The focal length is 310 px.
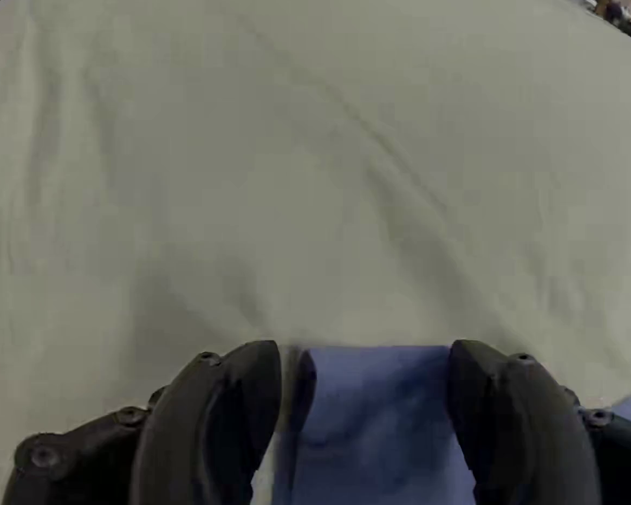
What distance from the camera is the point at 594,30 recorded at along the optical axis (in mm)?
327

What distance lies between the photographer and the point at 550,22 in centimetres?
27.8

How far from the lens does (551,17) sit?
0.293 meters

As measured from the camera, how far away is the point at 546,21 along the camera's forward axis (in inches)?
10.86

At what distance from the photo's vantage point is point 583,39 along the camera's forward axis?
276 millimetres

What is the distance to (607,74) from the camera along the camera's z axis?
0.755ft
